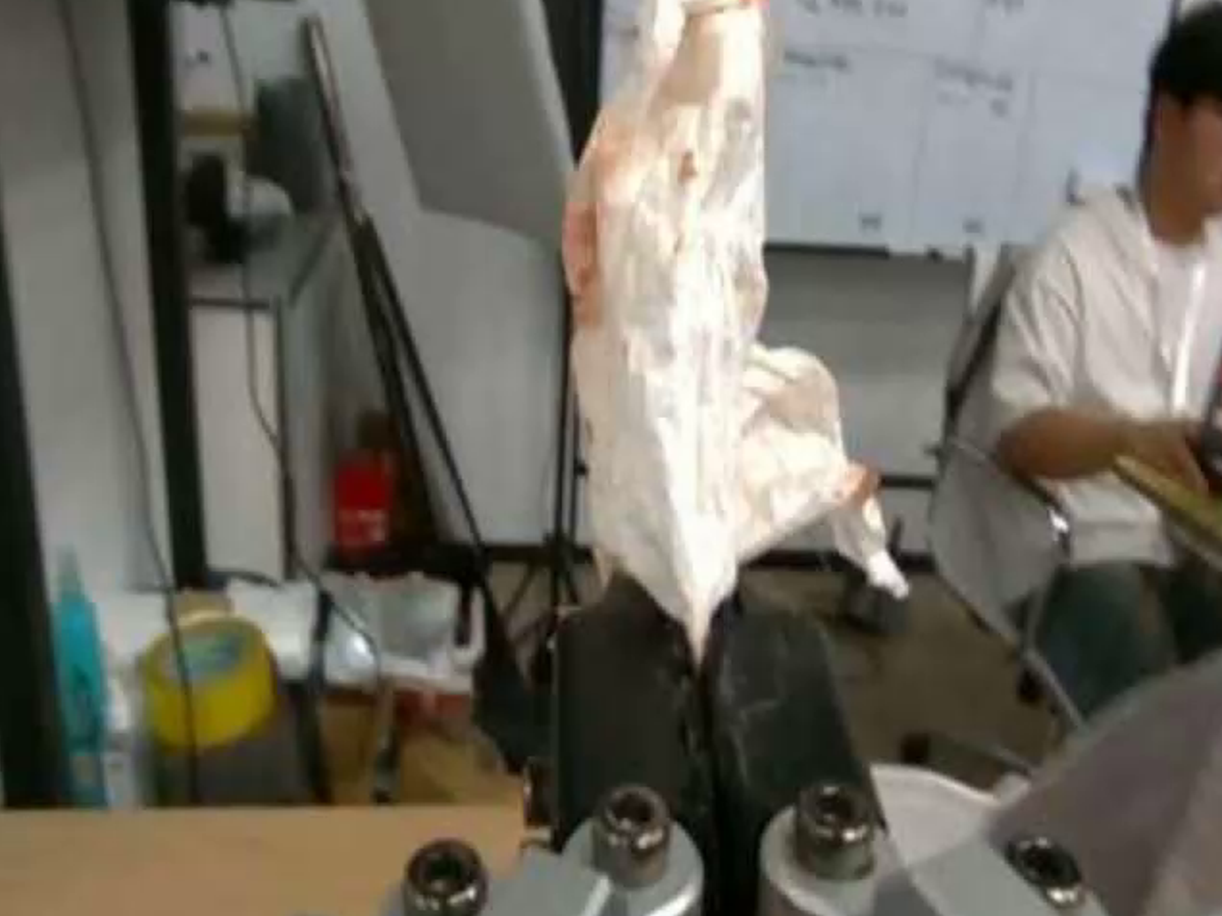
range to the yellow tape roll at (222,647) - 96.3 cm.
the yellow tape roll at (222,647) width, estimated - 12.2 cm.
